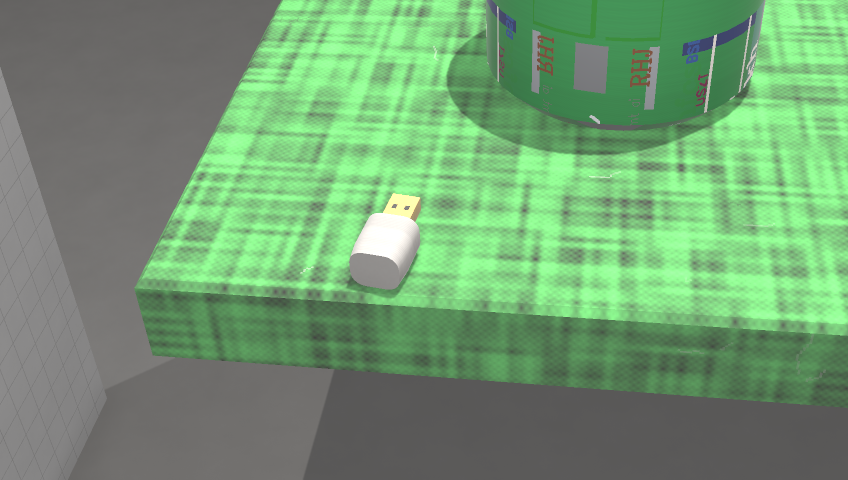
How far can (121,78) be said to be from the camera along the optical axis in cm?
164.8

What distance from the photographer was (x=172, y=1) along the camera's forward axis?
1.828 metres

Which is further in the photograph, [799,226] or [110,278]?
[110,278]

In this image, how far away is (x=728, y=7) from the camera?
13.02 inches

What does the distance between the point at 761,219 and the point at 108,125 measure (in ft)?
4.426

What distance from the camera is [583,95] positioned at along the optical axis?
0.345 meters

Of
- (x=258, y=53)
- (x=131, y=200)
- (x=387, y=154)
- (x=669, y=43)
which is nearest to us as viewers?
(x=669, y=43)

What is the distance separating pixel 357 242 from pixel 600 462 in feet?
2.668

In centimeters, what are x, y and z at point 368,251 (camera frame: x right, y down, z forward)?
(-1.4, 0.3, 29.7)

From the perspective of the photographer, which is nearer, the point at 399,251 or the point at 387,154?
the point at 399,251

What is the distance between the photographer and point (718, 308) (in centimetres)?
29.2

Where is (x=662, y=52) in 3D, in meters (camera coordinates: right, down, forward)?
(0.069, -0.055, 0.332)

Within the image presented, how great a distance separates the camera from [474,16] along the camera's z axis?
418 mm

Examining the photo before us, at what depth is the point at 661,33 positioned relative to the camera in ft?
1.076

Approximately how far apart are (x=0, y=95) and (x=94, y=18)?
0.927 metres

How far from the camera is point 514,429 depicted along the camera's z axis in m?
1.102

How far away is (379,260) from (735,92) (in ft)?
0.441
